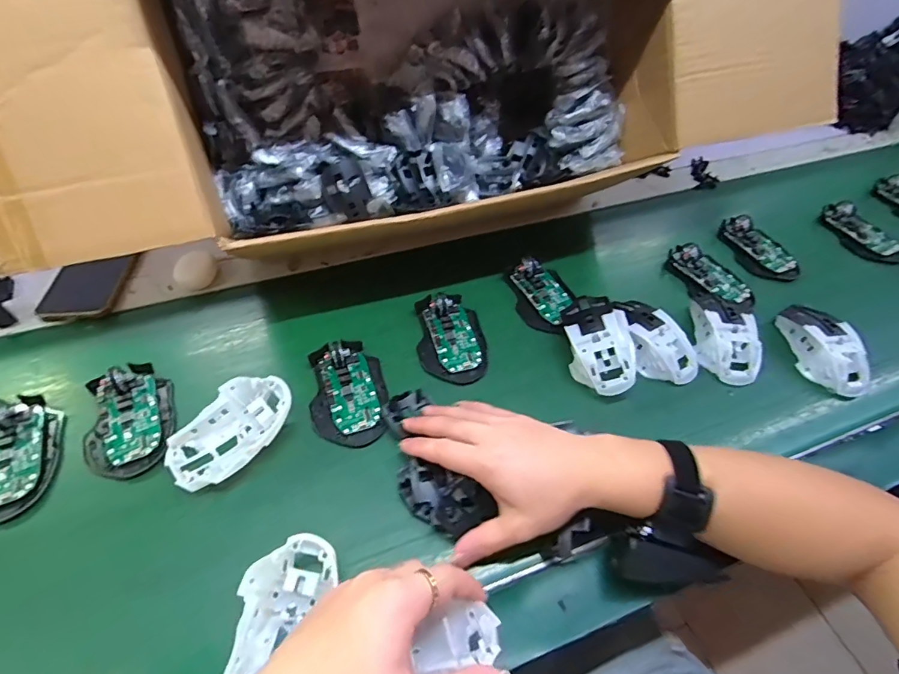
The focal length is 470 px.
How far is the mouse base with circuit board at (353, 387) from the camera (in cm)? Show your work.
Opposite edges: (349, 341), (349, 447)
Actual size: about 10.6 cm
Size in the image = 447 - 341 = 106 px
Depth = focal length * actual size / size in the image = 470 * 10.6 / 106 = 47.0 cm
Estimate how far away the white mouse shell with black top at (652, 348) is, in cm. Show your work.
Opposite edges: (614, 302), (695, 377)
Actual size: about 12.2 cm
Size in the image = sqrt((695 - 614)^2 + (377 - 302)^2) = 110 px
Depth = focal length * actual size / size in the image = 470 * 12.2 / 110 = 52.1 cm
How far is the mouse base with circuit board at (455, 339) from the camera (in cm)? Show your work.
Opposite edges: (451, 294), (451, 384)
Actual size: about 9.8 cm
Size in the image = 384 - 294 = 90 px
Depth = focal length * actual size / size in the image = 470 * 9.8 / 90 = 51.2 cm
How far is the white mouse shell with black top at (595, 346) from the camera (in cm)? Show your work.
Opposite edges: (593, 297), (607, 396)
Actual size: about 10.6 cm
Size in the image = sqrt((607 - 593)^2 + (396 - 297)^2) = 100 px
Depth = focal length * actual size / size in the image = 470 * 10.6 / 100 = 49.8 cm
